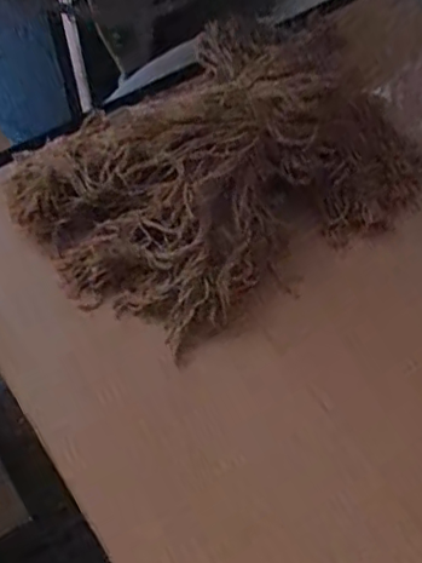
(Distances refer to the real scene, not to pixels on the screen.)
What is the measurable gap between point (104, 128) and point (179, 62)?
19.1 cm

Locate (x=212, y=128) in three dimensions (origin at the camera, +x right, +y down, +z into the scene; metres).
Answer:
(0.001, -0.128, 0.595)

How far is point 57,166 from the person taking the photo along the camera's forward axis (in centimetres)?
62.2

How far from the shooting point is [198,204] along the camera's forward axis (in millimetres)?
568

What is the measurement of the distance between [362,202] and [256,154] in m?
0.107

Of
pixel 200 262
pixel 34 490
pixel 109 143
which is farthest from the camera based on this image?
pixel 34 490

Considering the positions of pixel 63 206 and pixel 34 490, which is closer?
pixel 63 206

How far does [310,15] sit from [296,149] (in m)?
0.263

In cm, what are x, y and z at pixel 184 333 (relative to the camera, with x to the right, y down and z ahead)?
(-2.2, 4.3, 55.8)

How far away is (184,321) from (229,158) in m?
0.142

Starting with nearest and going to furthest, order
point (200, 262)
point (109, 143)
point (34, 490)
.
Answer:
point (200, 262)
point (109, 143)
point (34, 490)

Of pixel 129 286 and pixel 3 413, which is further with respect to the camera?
pixel 3 413

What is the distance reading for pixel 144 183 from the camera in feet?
1.970

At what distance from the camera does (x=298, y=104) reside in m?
0.603

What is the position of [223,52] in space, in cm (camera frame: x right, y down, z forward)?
(1.3, -23.4, 73.3)

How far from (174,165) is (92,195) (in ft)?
0.256

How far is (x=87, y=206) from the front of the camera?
0.609 m

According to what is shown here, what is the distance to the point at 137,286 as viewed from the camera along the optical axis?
0.577 meters

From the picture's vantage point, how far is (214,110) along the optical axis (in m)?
0.603

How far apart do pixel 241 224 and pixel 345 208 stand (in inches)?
3.99

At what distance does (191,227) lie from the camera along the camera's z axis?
565mm

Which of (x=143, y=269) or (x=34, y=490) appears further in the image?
(x=34, y=490)

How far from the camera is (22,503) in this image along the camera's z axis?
0.745m
